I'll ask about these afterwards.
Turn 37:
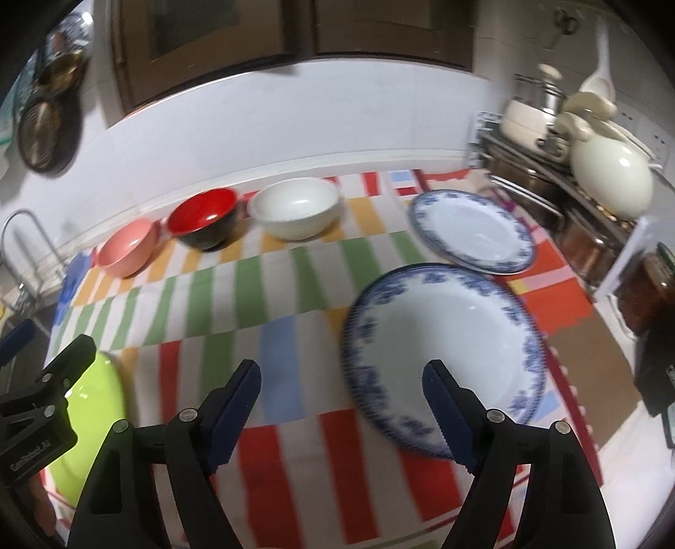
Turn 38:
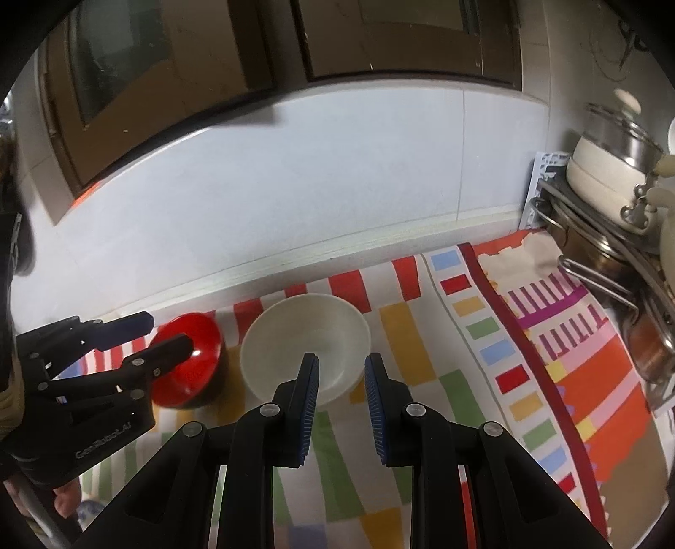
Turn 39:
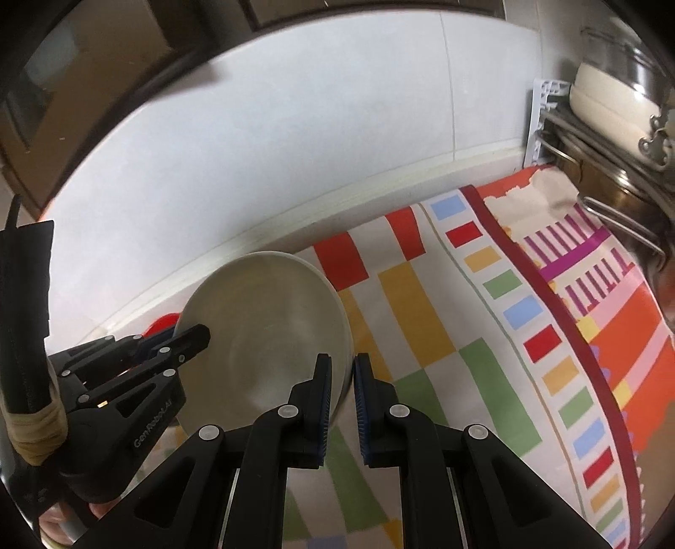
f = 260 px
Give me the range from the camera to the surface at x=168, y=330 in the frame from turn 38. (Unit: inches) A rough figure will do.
The surface at x=168, y=330 in the frame from turn 38 lies at roughly 10 in from the camera.
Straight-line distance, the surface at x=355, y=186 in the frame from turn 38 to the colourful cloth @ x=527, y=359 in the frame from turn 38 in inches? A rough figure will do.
The distance of the surface at x=355, y=186 in the frame from turn 38 from the colourful cloth @ x=527, y=359 in the frame from turn 38 is about 11 in.
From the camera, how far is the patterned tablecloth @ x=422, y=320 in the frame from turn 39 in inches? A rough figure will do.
The patterned tablecloth @ x=422, y=320 in the frame from turn 39 sits 9 in from the camera.
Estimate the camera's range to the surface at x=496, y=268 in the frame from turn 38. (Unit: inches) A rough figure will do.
The z-distance from the camera to the surface at x=496, y=268 in the frame from turn 38 is 13 in.
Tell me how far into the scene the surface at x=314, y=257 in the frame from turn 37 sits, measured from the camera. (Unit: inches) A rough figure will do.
Seen from the camera, the surface at x=314, y=257 in the frame from turn 37 lies at a depth of 12 in.
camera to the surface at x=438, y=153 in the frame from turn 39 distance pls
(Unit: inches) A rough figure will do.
The estimated depth of the surface at x=438, y=153 in the frame from turn 39 from the camera is 10 in.
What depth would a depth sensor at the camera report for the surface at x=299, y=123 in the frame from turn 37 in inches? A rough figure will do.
Along the camera's viewing axis, the surface at x=299, y=123 in the frame from turn 37 is 14 in out.
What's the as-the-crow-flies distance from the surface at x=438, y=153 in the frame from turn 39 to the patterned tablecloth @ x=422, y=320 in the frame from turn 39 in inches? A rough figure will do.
Straight-line distance, the surface at x=438, y=153 in the frame from turn 39 to the patterned tablecloth @ x=422, y=320 in the frame from turn 39: 8 in.
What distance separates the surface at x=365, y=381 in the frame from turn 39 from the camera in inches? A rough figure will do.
The camera's distance to the surface at x=365, y=381 in the frame from turn 39 comes out to 4 in.
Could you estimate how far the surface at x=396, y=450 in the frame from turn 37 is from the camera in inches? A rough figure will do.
From the lens, the surface at x=396, y=450 in the frame from turn 37 is about 7 in away.
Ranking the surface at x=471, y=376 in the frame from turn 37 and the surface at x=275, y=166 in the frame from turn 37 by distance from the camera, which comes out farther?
Depth comparison of the surface at x=471, y=376 in the frame from turn 37 and the surface at x=275, y=166 in the frame from turn 37: the farther is the surface at x=275, y=166 in the frame from turn 37.
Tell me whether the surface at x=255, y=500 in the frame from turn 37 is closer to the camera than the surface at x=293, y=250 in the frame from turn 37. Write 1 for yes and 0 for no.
1
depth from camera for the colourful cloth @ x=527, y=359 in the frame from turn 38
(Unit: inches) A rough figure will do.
The camera is separated from the colourful cloth @ x=527, y=359 in the frame from turn 38 by 9 in.
